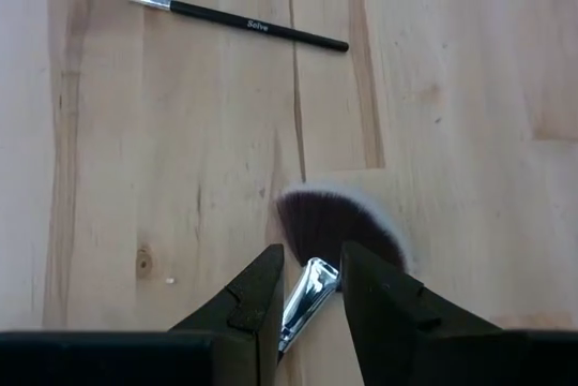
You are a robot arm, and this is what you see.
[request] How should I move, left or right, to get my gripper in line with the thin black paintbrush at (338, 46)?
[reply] right
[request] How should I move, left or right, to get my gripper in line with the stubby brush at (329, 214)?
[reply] right
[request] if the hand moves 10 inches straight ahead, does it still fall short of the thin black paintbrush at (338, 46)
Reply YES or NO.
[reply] NO
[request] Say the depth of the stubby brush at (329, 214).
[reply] ~7.0 inches
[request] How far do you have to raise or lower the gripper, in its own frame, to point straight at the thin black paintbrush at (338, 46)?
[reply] 2.7 inches up
